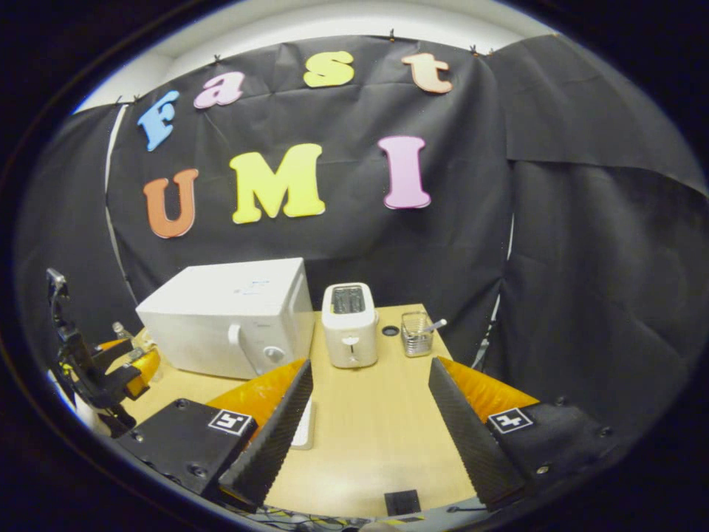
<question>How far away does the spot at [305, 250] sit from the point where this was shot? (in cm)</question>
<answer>It's roughly 88.0 cm from the lens.</answer>
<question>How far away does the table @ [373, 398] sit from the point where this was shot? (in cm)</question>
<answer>It's roughly 46.4 cm from the lens.</answer>
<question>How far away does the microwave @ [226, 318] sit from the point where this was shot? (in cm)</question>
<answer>It's roughly 41.8 cm from the lens.</answer>
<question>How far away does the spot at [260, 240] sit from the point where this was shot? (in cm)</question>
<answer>It's roughly 86.3 cm from the lens.</answer>
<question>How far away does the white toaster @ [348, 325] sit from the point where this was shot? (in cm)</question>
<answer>It's roughly 52.5 cm from the lens.</answer>
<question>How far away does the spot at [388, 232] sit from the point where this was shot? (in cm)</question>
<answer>It's roughly 85.5 cm from the lens.</answer>
